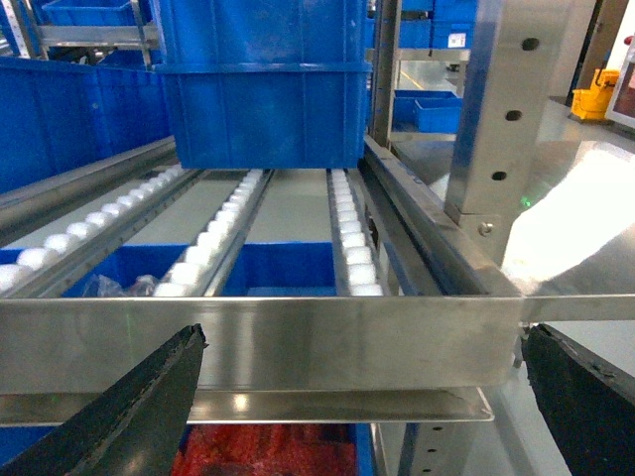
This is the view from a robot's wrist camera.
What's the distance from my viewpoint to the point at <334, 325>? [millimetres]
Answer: Estimated at 235mm.
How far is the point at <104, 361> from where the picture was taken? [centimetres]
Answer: About 24.2cm.
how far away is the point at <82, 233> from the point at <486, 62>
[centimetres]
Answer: I'd say 41.4cm.
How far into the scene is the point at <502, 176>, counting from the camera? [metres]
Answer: I'd say 0.325m.
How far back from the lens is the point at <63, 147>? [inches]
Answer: I'd say 23.6in.
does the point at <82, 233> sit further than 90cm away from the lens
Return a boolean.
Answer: False
